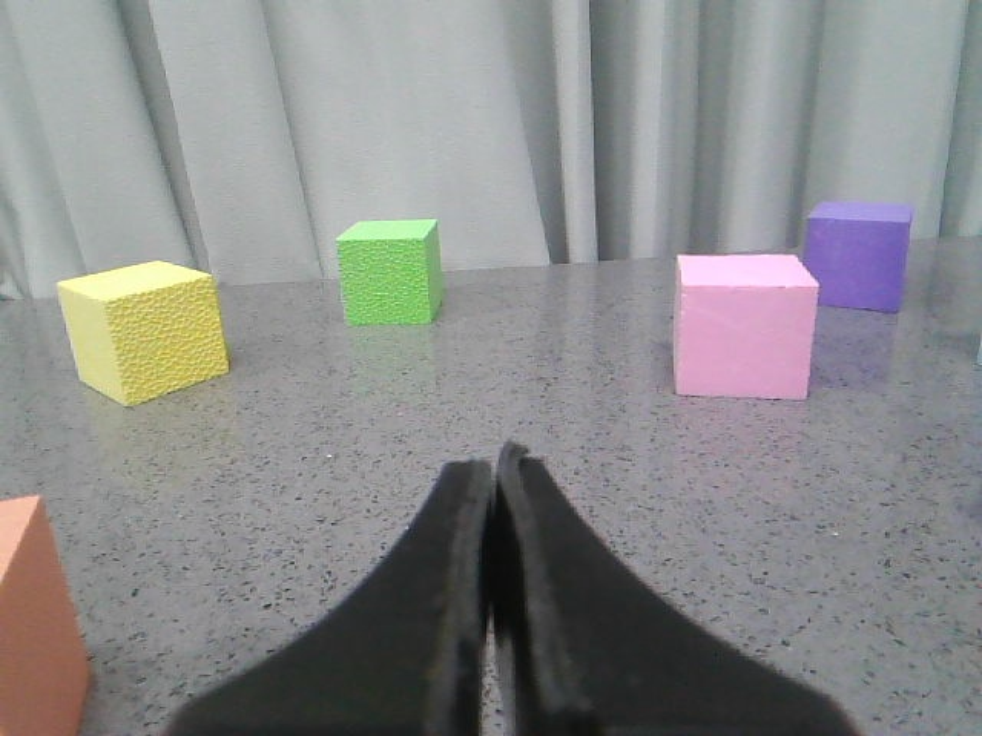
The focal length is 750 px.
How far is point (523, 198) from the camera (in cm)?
63.5
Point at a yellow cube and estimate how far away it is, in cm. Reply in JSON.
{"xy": [144, 322], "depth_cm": 40.0}
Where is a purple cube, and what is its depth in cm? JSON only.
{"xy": [856, 241], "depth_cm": 48.8}
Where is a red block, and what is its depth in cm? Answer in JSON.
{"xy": [42, 650], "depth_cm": 18.7}
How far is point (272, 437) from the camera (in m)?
0.361
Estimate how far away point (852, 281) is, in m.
0.497
